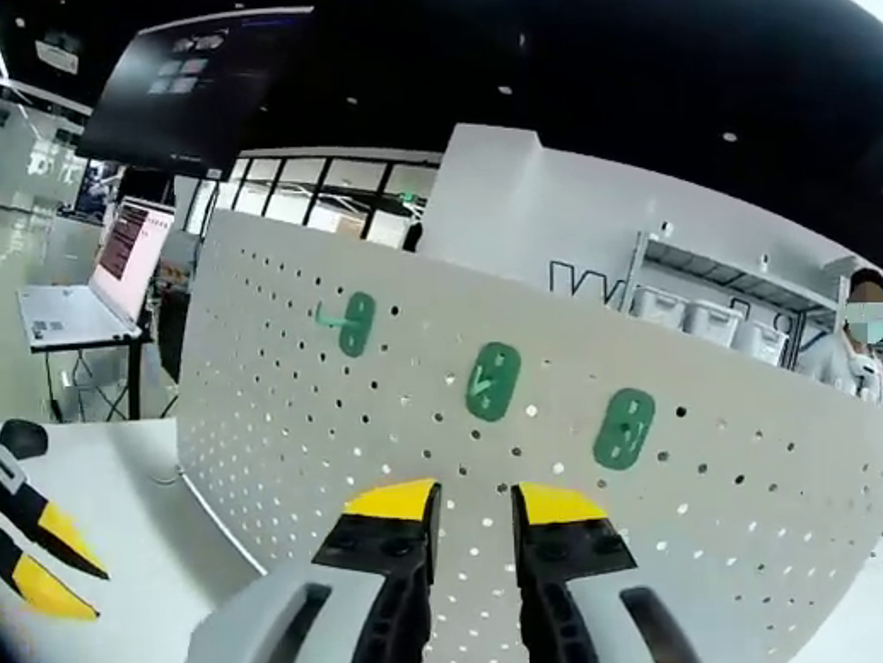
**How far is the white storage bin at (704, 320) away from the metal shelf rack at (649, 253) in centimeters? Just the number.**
61.3

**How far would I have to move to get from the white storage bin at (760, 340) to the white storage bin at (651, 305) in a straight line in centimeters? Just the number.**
73.5

